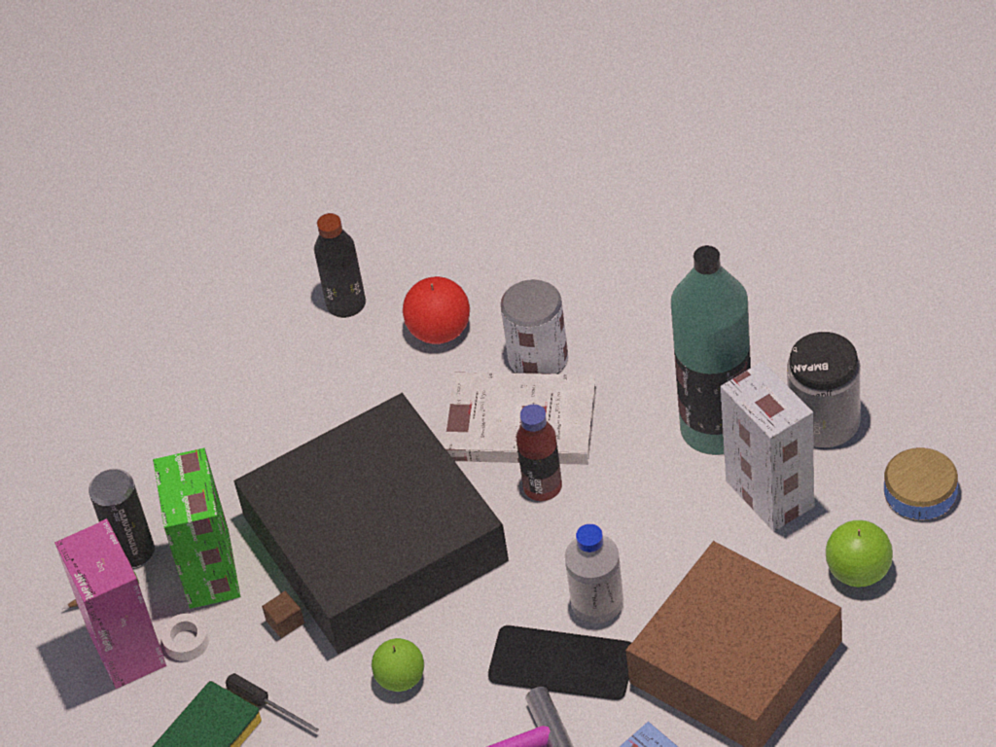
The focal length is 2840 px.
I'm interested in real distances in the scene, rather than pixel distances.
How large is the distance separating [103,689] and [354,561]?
323mm

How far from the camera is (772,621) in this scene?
3.133m

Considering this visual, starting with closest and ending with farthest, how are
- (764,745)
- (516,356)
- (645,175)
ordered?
(764,745)
(516,356)
(645,175)

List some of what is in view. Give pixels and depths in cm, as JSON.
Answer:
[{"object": "phone", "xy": [560, 662], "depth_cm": 319.8}, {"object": "can", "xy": [920, 483], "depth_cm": 327.1}]

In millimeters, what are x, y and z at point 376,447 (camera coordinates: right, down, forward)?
(-142, 87, 3330)

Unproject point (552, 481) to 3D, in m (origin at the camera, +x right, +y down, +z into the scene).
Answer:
(0.064, 0.127, 3.329)

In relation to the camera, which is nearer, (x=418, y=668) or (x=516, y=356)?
(x=418, y=668)

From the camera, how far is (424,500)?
128.97 inches

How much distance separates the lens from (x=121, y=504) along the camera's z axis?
3.248 metres

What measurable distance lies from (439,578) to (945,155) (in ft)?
2.973

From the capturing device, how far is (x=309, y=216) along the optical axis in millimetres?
3671

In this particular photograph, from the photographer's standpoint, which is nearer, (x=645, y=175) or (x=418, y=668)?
(x=418, y=668)

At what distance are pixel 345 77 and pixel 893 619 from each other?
3.693 feet

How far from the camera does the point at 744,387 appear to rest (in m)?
3.198

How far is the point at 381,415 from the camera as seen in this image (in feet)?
11.023

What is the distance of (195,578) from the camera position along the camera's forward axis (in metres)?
3.259

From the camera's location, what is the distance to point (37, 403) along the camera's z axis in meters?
3.519

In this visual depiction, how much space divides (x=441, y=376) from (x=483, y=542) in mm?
307
